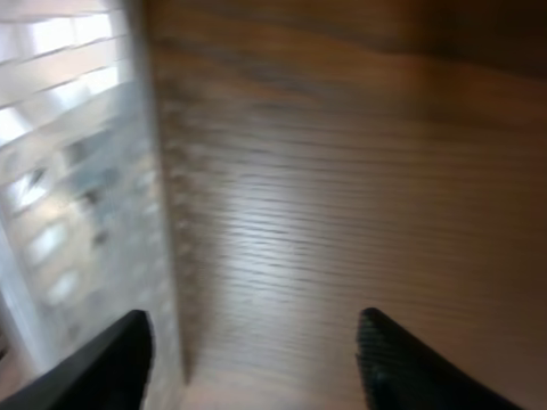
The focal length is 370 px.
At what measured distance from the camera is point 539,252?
161mm

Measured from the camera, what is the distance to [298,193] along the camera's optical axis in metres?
0.16

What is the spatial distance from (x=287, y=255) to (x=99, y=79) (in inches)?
4.23

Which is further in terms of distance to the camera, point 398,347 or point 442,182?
point 442,182

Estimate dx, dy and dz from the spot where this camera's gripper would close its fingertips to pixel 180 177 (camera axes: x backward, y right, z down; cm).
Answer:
(-6.2, -3.3, -4.6)

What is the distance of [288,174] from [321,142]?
0.73 inches

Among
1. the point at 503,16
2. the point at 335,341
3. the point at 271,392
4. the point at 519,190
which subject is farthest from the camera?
the point at 271,392

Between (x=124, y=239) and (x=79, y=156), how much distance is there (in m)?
0.04

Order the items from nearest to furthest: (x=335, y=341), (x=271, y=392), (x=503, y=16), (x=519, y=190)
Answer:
(x=503, y=16) → (x=519, y=190) → (x=335, y=341) → (x=271, y=392)

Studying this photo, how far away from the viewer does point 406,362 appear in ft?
0.22

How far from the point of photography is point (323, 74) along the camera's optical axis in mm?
132

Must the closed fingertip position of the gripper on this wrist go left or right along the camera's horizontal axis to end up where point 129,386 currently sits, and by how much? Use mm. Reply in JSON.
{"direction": "left", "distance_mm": 27}

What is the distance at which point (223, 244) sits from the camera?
172 mm

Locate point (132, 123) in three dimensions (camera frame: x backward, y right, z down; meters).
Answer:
(-0.144, -0.056, -0.033)

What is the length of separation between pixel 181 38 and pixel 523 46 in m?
0.11

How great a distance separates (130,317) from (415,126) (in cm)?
11.5

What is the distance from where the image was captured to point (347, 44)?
127 millimetres

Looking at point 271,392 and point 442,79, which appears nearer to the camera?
point 442,79

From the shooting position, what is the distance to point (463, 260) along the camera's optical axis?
16.5cm

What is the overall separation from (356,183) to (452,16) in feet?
0.21

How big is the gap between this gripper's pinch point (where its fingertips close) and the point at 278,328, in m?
0.11

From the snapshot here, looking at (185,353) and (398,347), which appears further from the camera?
(185,353)

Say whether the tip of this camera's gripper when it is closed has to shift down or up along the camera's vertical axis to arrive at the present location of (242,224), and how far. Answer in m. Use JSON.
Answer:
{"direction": "up", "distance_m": 0.026}

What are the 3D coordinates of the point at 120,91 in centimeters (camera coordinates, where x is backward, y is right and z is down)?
(-13.7, -5.9, -4.4)

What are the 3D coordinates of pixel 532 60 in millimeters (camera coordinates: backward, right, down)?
(-125, 84, -47)

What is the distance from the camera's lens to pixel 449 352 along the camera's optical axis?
193 mm

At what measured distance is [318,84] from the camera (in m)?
0.13
